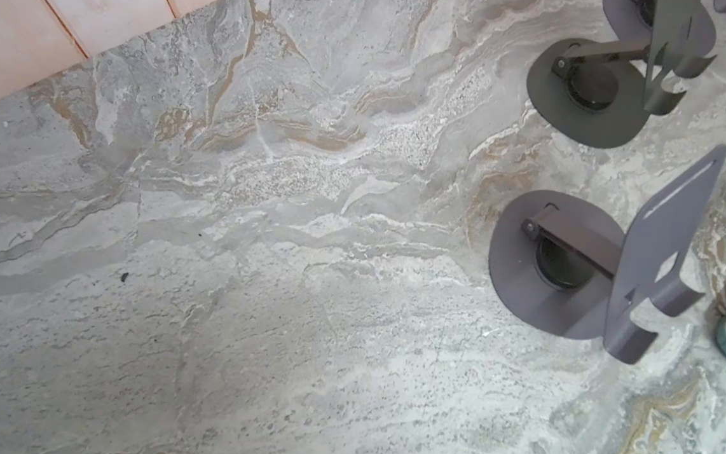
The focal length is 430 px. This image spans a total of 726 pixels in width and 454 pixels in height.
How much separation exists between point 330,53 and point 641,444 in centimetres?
27.4

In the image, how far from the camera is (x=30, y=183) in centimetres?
25.5

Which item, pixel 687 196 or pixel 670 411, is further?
pixel 670 411

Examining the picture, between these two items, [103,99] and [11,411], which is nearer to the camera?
[11,411]

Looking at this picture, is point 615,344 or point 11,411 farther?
point 11,411

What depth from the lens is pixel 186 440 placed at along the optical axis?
198 mm

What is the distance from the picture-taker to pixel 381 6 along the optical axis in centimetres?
30.6

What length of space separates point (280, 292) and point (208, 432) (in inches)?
2.65

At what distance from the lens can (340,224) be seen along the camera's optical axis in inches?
9.40

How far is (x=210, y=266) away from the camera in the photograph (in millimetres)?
232

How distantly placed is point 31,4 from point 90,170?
0.308 ft

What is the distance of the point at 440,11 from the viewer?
11.95 inches

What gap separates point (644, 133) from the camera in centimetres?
25.9

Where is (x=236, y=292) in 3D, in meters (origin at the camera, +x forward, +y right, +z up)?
(0.225, -0.062, -0.032)

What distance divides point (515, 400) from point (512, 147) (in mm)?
140

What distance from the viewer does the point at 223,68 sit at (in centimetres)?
28.5

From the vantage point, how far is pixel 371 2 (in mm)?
306

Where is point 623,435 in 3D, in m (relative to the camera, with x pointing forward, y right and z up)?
(0.188, 0.128, -0.096)

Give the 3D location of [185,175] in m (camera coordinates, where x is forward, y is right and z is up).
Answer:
(0.254, -0.096, 0.026)

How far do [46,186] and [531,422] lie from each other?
27.7cm

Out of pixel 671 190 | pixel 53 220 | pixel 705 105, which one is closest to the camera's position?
pixel 671 190

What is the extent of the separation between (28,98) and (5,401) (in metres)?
0.16

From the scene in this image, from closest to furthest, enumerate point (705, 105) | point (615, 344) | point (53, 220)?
1. point (615, 344)
2. point (53, 220)
3. point (705, 105)
